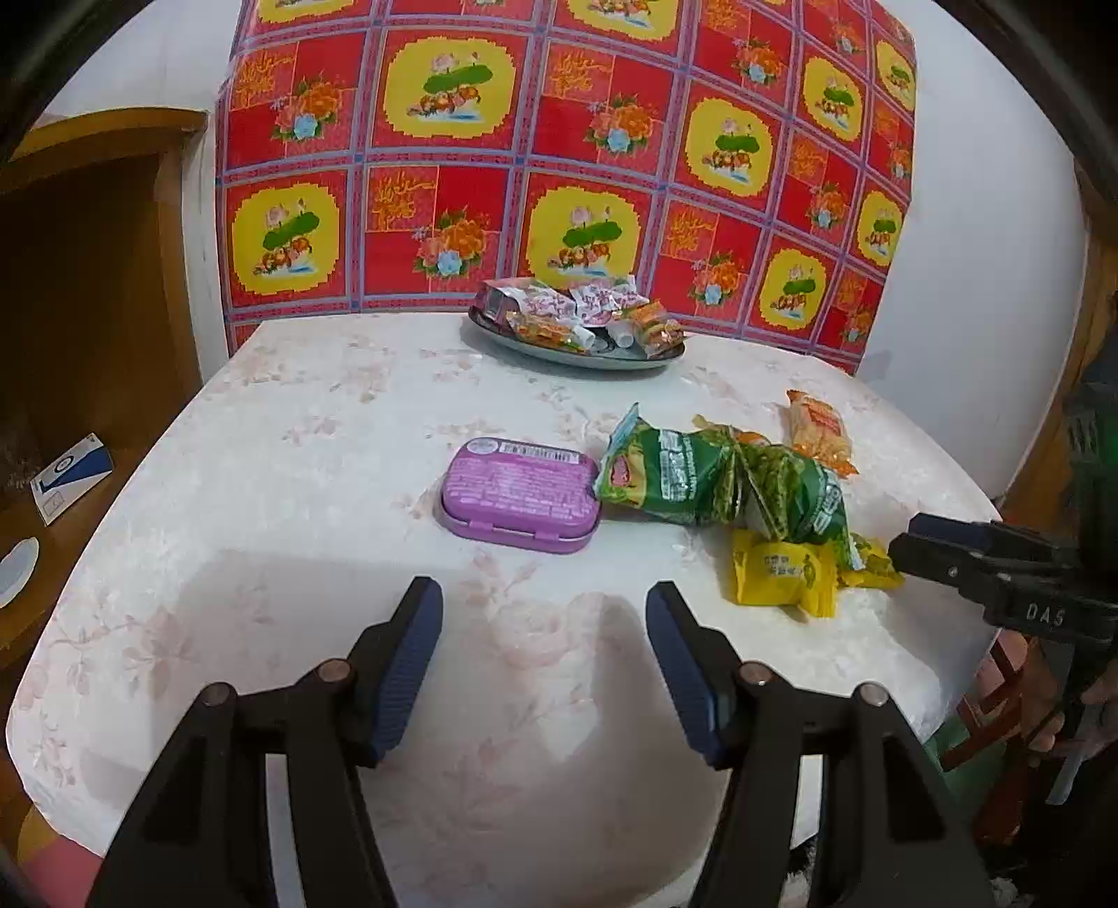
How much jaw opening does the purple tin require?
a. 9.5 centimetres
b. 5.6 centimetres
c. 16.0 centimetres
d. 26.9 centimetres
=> b
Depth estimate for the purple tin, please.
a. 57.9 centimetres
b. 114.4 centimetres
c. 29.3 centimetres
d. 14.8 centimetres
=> d
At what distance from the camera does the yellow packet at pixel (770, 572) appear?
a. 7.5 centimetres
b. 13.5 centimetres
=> b
